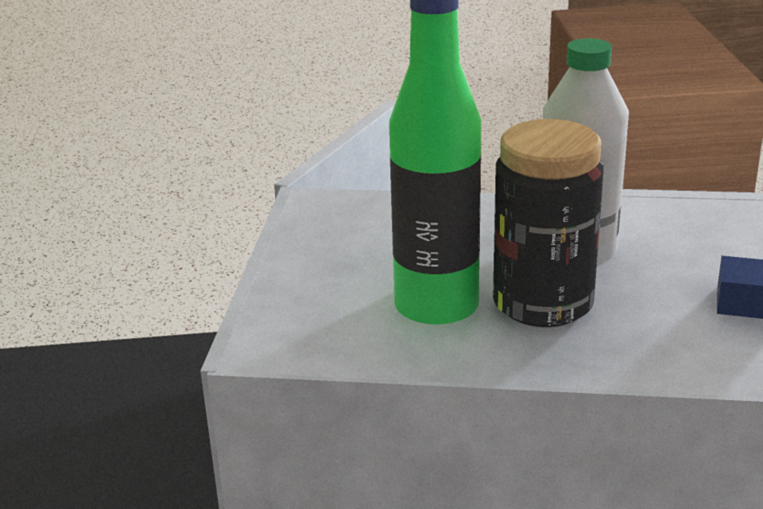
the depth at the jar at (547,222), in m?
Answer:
0.732
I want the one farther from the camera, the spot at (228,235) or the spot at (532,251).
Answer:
spot at (228,235)
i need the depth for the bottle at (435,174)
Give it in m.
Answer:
0.729
